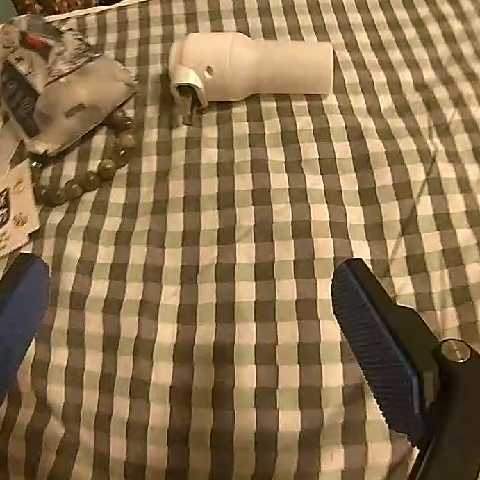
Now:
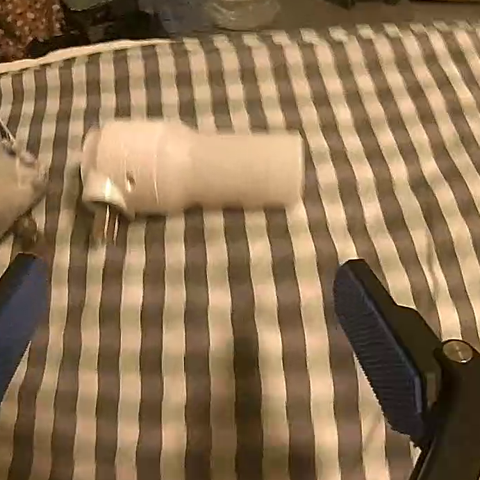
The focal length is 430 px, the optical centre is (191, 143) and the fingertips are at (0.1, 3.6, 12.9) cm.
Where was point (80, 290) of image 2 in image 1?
[167, 157]
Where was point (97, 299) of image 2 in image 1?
[182, 160]
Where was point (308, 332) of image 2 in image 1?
[342, 177]
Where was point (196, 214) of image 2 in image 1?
[255, 100]
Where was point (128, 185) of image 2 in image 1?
[207, 75]
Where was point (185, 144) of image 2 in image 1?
[248, 46]
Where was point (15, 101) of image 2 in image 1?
[100, 33]
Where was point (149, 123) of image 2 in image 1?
[220, 34]
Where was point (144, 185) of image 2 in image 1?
[219, 75]
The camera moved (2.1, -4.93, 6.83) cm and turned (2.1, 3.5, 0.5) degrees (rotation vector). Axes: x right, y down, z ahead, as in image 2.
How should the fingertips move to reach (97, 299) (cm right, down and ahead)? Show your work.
Match in image 1: (182, 160)
Lens distortion: too large to triangulate
Depth by eye: about 18.0 cm
Right of the camera: about -4.2 cm
Down from the camera: about 6.9 cm
From the fingertips = (right, down, depth) - fingertips = (-4.2, 6.9, 18.0) - (0.1, 3.6, 12.9) = (-4.3, 3.3, 5.1) cm
Would the fingertips close on that exact spot? no
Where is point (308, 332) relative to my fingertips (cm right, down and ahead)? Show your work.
Match in image 1: (342, 177)
Lens distortion: too large to triangulate
Depth by eye: about 15.2 cm
Right of the camera: about 4.5 cm
Down from the camera: about 7.4 cm
From the fingertips = (right, down, depth) - fingertips = (4.5, 7.4, 15.2) - (0.1, 3.6, 12.9) = (4.4, 3.8, 2.3) cm
Would the fingertips close on that exact spot? no
